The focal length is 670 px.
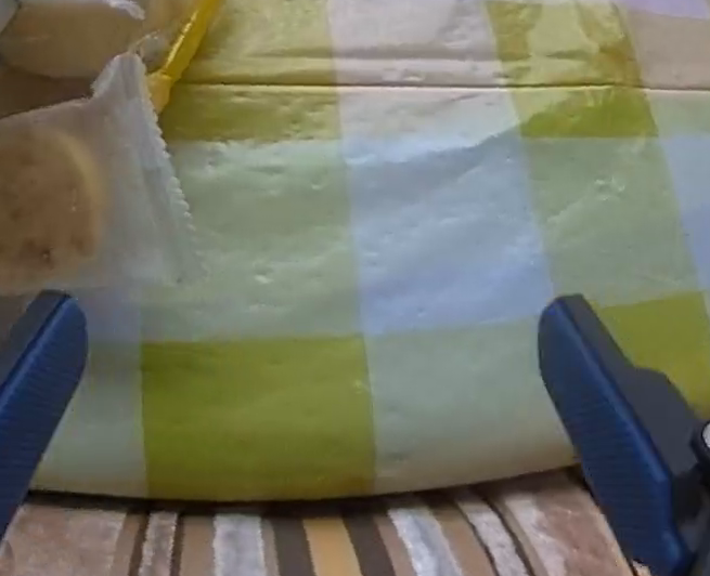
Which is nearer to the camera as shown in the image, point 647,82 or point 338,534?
point 338,534

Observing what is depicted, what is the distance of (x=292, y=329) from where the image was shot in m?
0.17

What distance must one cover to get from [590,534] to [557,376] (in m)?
0.08

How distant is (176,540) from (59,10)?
13.1 centimetres

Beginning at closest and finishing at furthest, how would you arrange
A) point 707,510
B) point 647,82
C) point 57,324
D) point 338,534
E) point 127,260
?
point 707,510 < point 57,324 < point 127,260 < point 338,534 < point 647,82

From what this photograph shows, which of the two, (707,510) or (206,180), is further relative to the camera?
(206,180)

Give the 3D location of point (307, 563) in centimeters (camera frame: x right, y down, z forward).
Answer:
(-1.0, 6.6, 14.9)

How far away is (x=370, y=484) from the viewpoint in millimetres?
168

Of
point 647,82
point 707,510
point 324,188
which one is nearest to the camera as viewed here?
point 707,510

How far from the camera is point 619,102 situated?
0.699 ft

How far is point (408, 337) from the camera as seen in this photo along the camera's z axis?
0.18 metres

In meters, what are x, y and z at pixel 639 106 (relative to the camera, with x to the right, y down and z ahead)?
(0.101, -0.059, 0.214)

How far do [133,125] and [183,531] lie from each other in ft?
0.32

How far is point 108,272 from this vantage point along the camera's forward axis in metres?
0.14

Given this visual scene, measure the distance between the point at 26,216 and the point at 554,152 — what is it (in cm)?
15.4

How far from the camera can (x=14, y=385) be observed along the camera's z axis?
0.09m

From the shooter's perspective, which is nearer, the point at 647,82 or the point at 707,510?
the point at 707,510

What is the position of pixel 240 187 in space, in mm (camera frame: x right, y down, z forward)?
(-31, -27, 177)

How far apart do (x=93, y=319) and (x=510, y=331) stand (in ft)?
0.36

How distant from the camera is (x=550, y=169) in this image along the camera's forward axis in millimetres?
199

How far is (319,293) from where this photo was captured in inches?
6.86

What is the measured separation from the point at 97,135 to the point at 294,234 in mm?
62

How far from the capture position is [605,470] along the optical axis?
90mm
